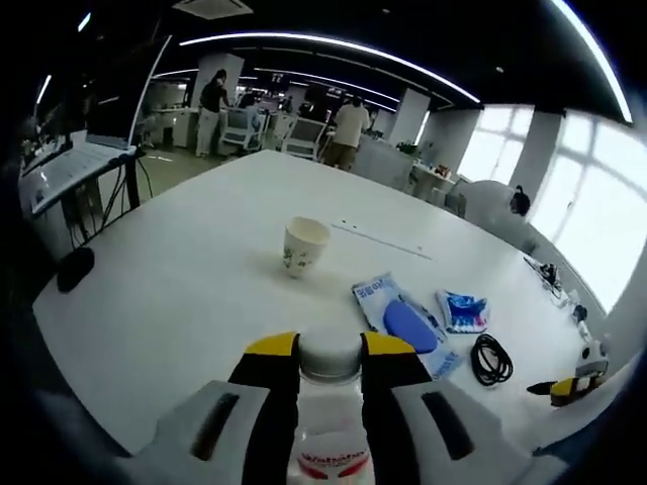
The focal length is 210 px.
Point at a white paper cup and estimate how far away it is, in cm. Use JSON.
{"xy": [299, 248], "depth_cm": 30.5}
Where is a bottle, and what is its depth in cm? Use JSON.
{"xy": [329, 383], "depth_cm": 8.8}
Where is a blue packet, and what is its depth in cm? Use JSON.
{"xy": [380, 298], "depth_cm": 33.7}
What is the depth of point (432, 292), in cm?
41.9
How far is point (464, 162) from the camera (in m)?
3.704
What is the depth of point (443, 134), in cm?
478.4
